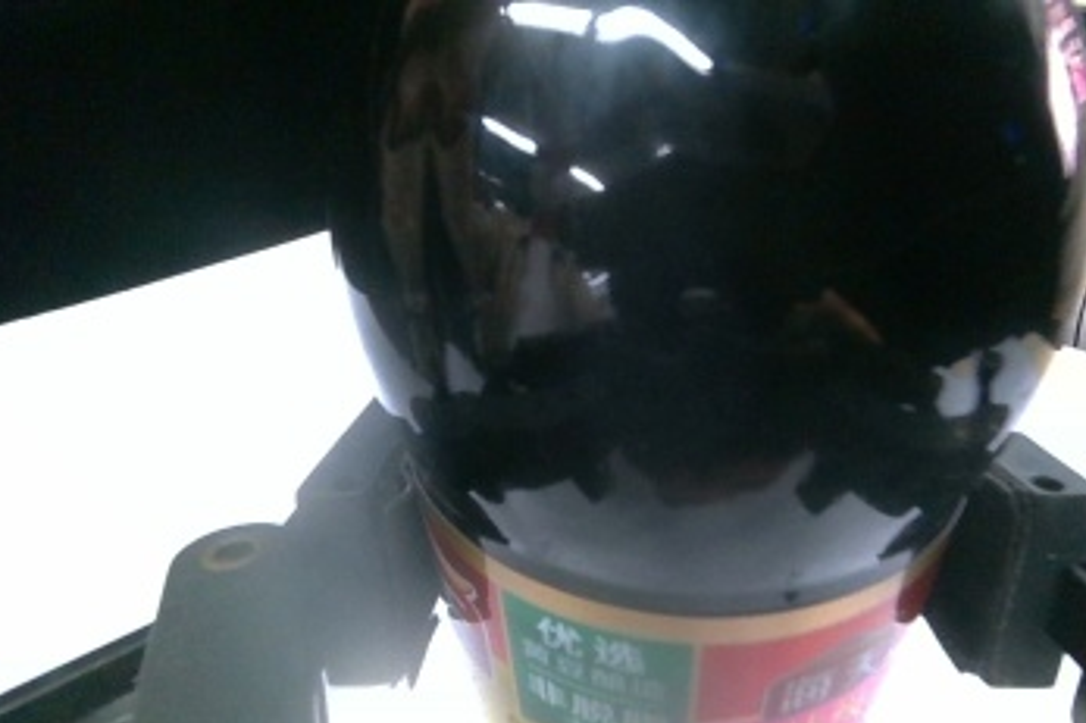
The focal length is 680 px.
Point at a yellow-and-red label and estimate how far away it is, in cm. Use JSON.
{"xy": [602, 677], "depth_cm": 6.3}
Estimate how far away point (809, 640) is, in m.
0.061
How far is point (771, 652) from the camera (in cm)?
6.0
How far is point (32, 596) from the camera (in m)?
0.212
